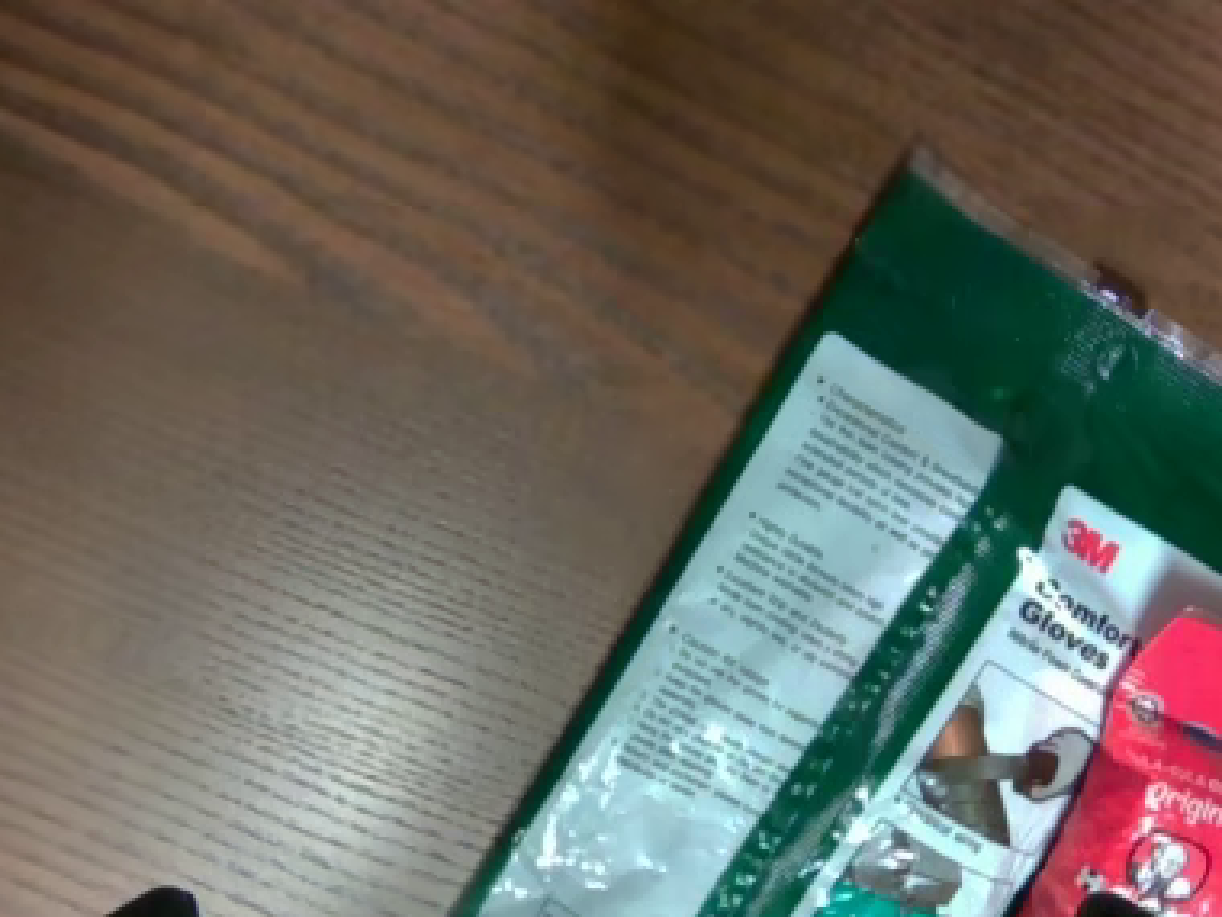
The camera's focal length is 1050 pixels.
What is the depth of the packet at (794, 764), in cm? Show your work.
True span ≈ 11.9 cm
Opposite edges: (616, 651), (1007, 900)
Span in the image = √((1007 - 616)² + (900 - 651)²) = 464 px
Depth = focal length × true span / span in the image = 1050 × 11.9 / 464 = 26.9 cm
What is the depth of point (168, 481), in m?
0.254
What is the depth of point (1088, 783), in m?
0.261
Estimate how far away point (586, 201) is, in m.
0.243
